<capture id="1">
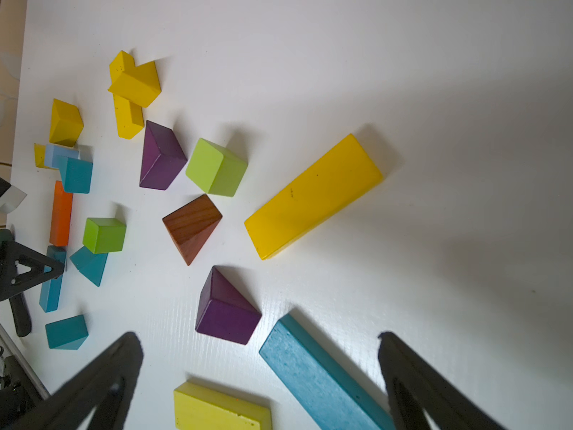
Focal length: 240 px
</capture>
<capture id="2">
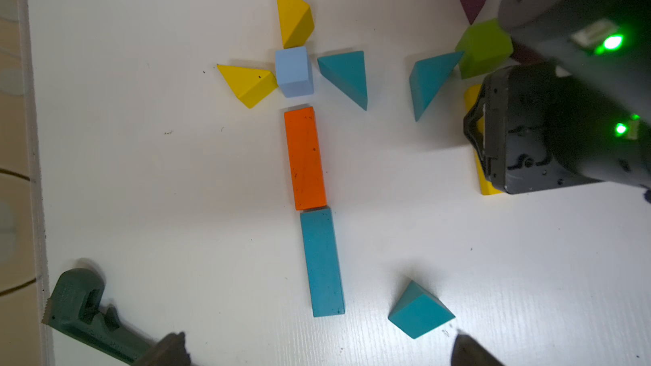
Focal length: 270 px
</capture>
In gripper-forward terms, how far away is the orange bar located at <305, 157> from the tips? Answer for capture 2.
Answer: 177 mm more.
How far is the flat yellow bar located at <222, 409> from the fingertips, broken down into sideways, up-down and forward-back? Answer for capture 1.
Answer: The fingertips need to go 25 mm to the left, 115 mm down and 36 mm forward.
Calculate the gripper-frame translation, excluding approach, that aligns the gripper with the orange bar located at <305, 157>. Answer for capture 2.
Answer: Adjust 12 mm to the left and 4 mm up.
